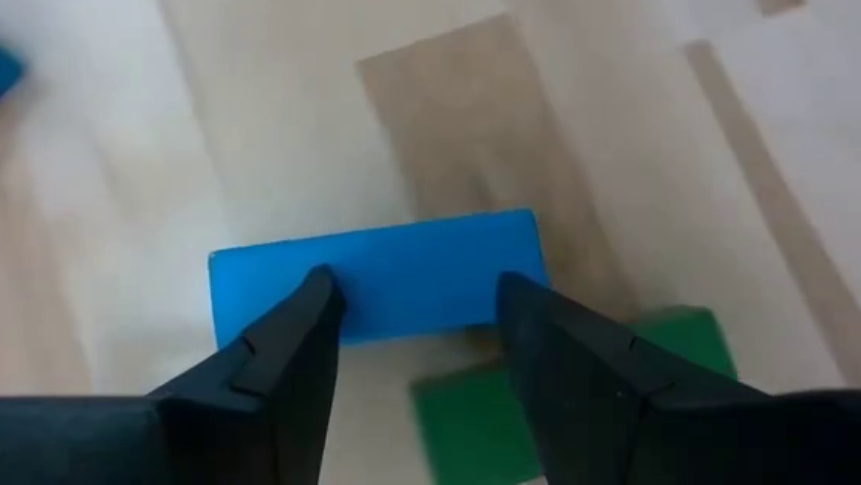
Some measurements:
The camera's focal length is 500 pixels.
- A vertical line sweeps across the photo from left to right. Which does it reach last, the green block @ (696, 337) or the blue bar block @ (381, 271)? Return JSON.
- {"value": "the green block"}
- A bar sliding in from the left side of the image would reach which one last, the blue bar block @ (381, 271) or the green block @ (696, 337)? Return JSON.
- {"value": "the green block"}
